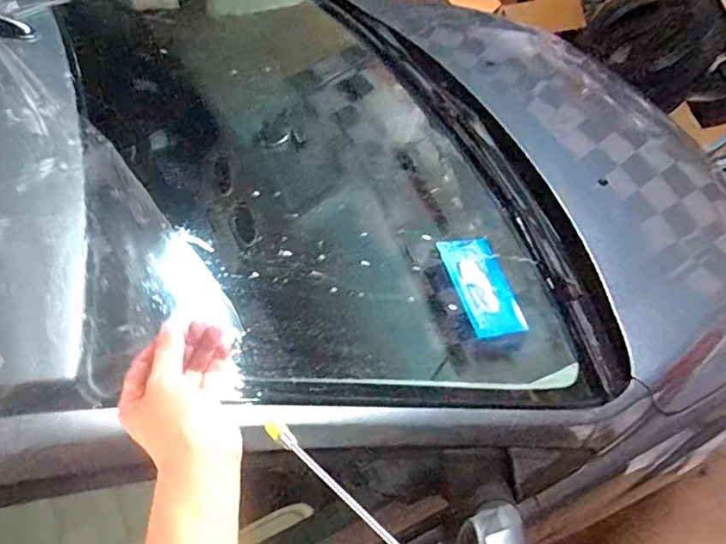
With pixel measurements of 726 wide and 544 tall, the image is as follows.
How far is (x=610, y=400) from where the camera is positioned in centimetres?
108.7

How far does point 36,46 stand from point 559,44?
6.420 ft

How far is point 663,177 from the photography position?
2.118m

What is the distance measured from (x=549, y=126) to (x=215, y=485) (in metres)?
2.439

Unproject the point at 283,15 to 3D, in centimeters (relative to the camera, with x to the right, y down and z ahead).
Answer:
(-24.7, -80.1, 175.7)

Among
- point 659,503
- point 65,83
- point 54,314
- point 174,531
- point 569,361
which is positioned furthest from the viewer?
point 659,503

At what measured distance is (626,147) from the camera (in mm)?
2185

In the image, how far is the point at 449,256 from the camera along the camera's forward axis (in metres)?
1.090

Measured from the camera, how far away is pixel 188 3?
1.557m

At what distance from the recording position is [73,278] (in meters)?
0.594

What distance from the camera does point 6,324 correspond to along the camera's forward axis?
0.540m

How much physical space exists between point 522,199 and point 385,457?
70.5 centimetres

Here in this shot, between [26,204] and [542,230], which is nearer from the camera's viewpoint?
[26,204]

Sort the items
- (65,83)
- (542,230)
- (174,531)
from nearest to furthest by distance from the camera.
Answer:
(174,531) → (65,83) → (542,230)

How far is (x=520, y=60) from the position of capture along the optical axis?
2.439 meters

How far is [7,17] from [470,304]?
858 mm

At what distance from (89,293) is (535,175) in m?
1.205

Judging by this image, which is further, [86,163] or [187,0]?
[187,0]

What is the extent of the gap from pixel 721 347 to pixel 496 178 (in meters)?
1.135

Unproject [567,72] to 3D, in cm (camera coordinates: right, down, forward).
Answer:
(81.0, -78.9, 227.0)

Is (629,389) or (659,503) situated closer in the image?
(629,389)

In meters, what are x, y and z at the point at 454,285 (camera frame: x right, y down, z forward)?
(0.170, 0.025, 1.066)

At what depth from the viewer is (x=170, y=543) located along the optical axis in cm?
35.9
